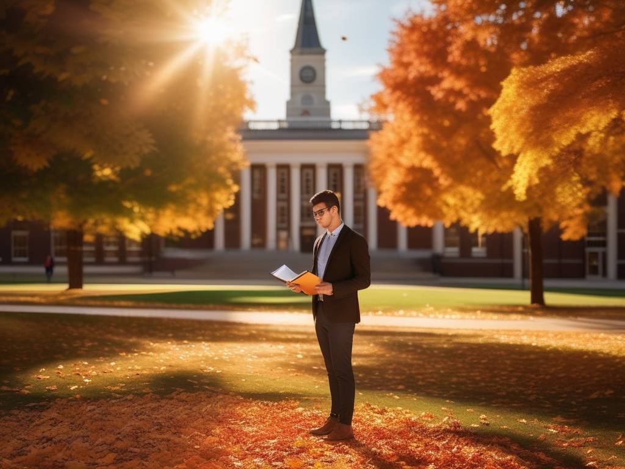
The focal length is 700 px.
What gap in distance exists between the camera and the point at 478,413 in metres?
7.66

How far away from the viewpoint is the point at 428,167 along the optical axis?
2289 cm

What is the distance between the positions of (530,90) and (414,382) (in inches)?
172

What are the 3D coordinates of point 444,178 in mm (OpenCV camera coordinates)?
(3934, -1689, 20828)

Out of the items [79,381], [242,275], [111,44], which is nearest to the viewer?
[79,381]

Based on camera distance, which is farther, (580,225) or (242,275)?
(242,275)

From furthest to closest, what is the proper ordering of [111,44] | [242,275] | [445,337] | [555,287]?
[242,275] > [555,287] > [445,337] > [111,44]

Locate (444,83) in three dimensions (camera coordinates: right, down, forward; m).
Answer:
(3.55, -4.06, 18.72)

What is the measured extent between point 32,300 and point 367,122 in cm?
4839

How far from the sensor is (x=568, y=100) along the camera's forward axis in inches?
363

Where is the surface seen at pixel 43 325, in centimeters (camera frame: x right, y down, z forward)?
(-566, 192, 1463)

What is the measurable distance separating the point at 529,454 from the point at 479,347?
25.4 ft

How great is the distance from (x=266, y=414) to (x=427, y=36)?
15468 mm

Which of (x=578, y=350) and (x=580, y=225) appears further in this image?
(x=580, y=225)

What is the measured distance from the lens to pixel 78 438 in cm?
619

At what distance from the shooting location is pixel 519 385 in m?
9.56

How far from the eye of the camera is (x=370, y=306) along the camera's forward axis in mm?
24891

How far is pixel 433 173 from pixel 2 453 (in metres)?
19.2

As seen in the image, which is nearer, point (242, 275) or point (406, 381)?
point (406, 381)

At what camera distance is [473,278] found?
175ft

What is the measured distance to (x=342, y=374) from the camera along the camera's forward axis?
609 centimetres

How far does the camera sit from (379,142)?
86.8 ft

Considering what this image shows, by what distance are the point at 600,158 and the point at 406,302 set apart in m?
10.5
